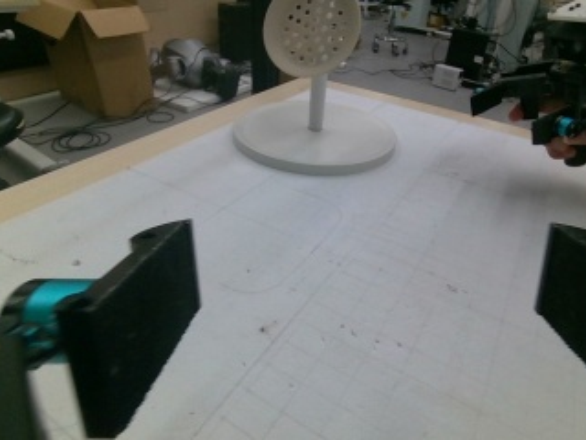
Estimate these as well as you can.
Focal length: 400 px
between point column 281, row 263 and point column 493, row 358 which is further from camera
[A] point column 281, row 263 [B] point column 493, row 358
Answer:
A
depth from camera for point column 275, row 151
[A] 17.9 inches [B] 72.9 inches [C] 147.3 inches [D] 36.1 inches
Answer:
A
what is distance of point column 519, row 369 to the camera
[A] 13.9 inches [B] 9.1 inches
Answer:
B
distance from camera to point column 271, row 145?
[A] 8.2 inches [B] 5.5 inches [C] 12.3 inches [D] 18.3 inches
Answer:
D
How far away from the viewer does point column 238, row 76 sit?
[A] 202.8 inches [B] 430.6 inches [C] 45.0 inches [D] 95.6 inches
Answer:
D
